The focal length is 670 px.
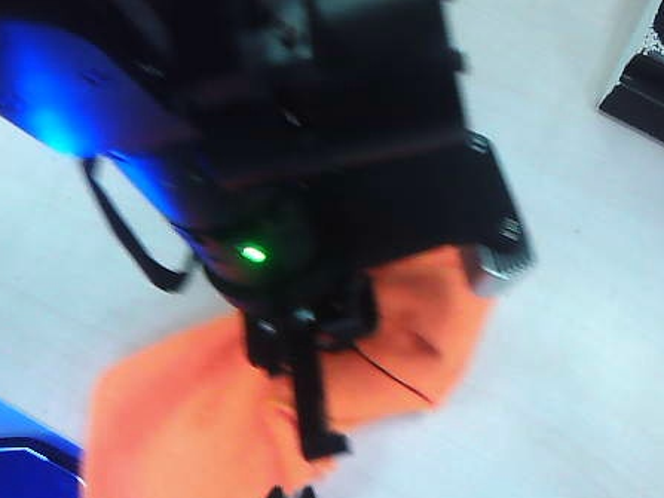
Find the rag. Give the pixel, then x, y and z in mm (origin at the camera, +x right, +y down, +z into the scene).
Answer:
[183,449], at (-75, 102, 349)

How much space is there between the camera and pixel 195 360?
0.362 m

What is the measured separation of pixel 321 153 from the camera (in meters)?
0.181

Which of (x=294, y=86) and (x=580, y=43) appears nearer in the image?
(x=294, y=86)

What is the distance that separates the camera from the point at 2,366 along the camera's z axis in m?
0.361

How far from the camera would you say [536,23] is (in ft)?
1.470

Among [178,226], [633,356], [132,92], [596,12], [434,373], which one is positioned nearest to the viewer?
[132,92]

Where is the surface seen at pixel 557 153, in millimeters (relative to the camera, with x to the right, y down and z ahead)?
(142, -60, 419)

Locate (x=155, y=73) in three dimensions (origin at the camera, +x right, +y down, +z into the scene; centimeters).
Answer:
(-3.8, -3.8, 14.8)

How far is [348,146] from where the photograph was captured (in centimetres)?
17.9

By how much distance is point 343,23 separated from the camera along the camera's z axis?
16.6cm

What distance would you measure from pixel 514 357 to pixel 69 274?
0.252m

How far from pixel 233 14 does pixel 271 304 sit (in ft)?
0.402

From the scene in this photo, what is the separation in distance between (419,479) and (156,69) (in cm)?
27.6

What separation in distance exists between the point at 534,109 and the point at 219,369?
25.2cm

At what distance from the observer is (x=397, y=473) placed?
35.7cm

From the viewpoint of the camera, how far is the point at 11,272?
1.234ft

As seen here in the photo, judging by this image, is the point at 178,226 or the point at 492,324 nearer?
the point at 178,226
